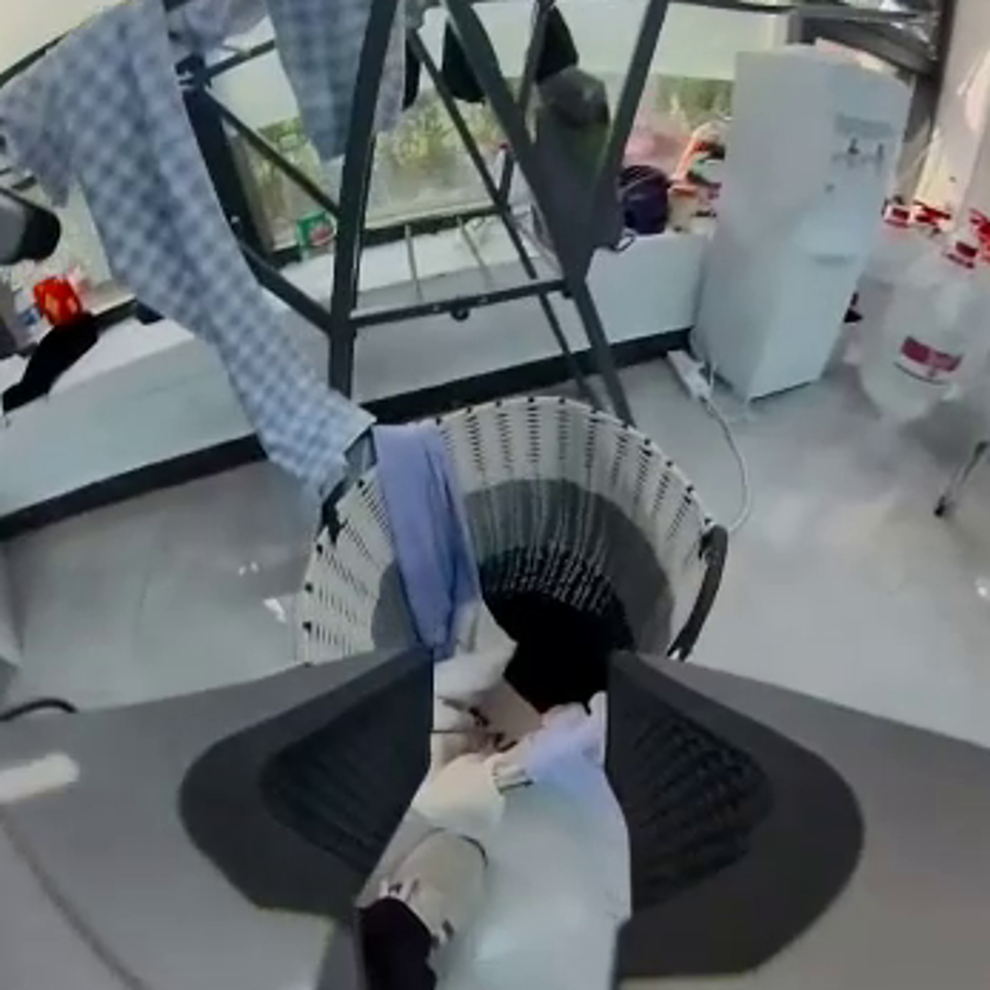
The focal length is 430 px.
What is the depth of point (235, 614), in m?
0.78
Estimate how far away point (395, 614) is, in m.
0.53
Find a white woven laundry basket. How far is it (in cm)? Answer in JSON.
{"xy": [586, 514], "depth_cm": 64.9}
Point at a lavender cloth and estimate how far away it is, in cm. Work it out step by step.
Location: (440, 577)
Endpoints: (395, 546), (467, 529)
Size in pixels = sqrt((467 - 395)**2 + (546 - 529)**2) = 74 px
Actual size ~ 9.8 cm
Distance = focal length * actual size / size in pixels = 430 * 9.8 / 74 = 56.9 cm
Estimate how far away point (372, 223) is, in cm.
106.0
